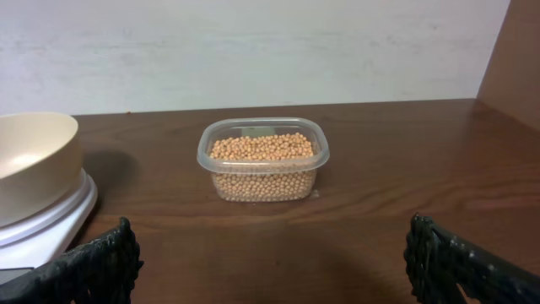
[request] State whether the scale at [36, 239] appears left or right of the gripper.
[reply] left
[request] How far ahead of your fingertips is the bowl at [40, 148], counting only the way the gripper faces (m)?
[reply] about 0.247 m
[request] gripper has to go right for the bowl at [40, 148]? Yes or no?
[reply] no
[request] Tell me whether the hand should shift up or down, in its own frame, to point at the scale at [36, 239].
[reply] down
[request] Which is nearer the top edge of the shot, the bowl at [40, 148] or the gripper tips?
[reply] the bowl at [40, 148]
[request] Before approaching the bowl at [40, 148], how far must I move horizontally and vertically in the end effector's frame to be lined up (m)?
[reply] 0.297 m left, 0.072 m down
